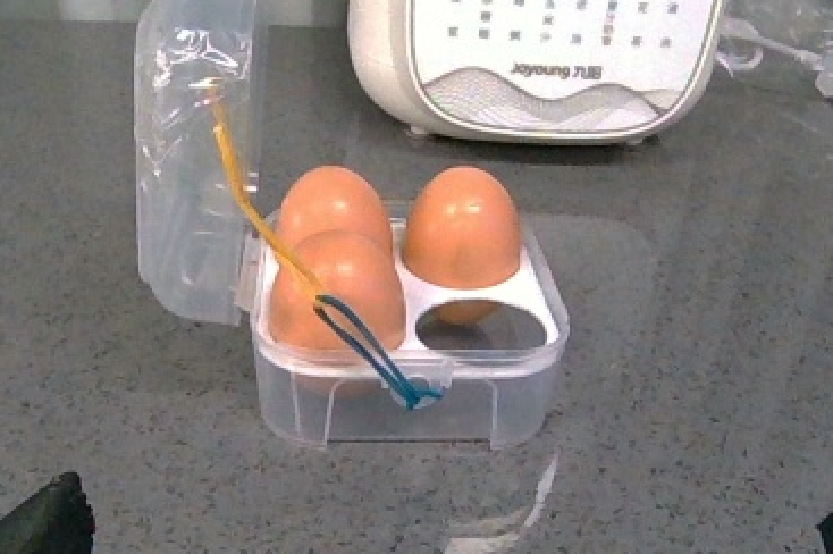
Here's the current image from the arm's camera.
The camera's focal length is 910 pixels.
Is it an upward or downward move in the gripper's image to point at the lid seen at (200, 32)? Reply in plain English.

From the wrist cam's viewpoint, getting the tool on the lid seen at (200, 32) means going up.

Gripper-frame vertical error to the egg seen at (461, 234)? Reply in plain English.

In the gripper's own frame, the vertical correction needed to align with the egg seen at (461, 234) is 61 millimetres down.

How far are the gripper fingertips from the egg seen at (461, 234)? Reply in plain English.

The Euclidean distance from the gripper fingertips to the egg seen at (461, 234) is 215 millimetres.

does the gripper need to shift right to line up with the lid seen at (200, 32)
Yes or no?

no

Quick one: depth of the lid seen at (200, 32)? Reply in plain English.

In this image, the depth of the lid seen at (200, 32) is roughly 221 millimetres.

